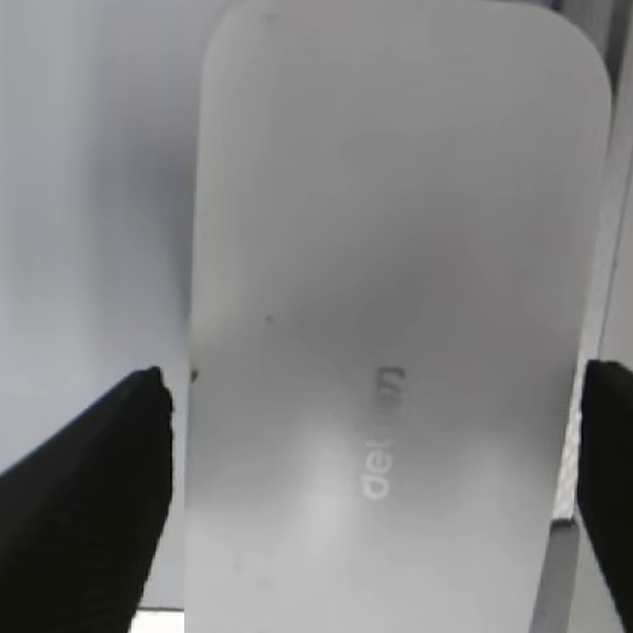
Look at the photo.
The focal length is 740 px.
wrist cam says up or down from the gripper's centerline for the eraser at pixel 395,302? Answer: Up
